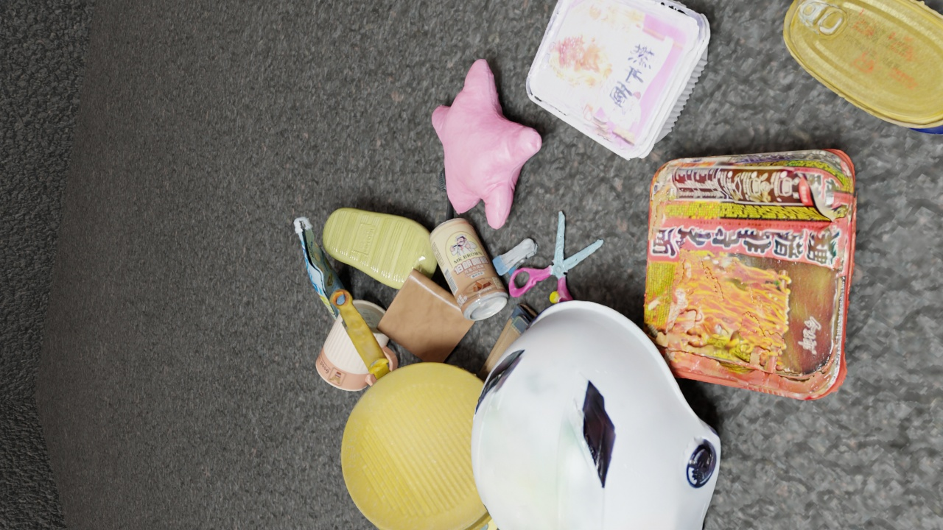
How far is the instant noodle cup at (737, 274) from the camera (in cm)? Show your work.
Edge pixels: (759, 153), (759, 391)
Actual size ≈ 19.3 cm
Size in the image = 391 - 153 = 238 px
Focal length ≈ 680 px
Depth = focal length * actual size / size in the image = 680 * 19.3 / 238 = 55.1 cm
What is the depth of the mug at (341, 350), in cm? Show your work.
Edge pixels: (356, 299), (356, 391)
Actual size ≈ 13.1 cm
Size in the image = 391 - 299 = 92 px
Depth = focal length * actual size / size in the image = 680 * 13.1 / 92 = 96.8 cm
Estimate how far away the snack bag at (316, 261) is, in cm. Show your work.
Edge pixels: (293, 225), (338, 312)
Actual size ≈ 14.0 cm
Size in the image = sqrt((338 - 293)^2 + (312 - 225)^2) = 98 px
Depth = focal length * actual size / size in the image = 680 * 14.0 / 98 = 97.1 cm
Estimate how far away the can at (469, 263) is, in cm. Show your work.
Edge pixels: (444, 222), (491, 316)
Actual size ≈ 12.7 cm
Size in the image = sqrt((491 - 444)^2 + (316 - 222)^2) = 105 px
Depth = focal length * actual size / size in the image = 680 * 12.7 / 105 = 82.2 cm
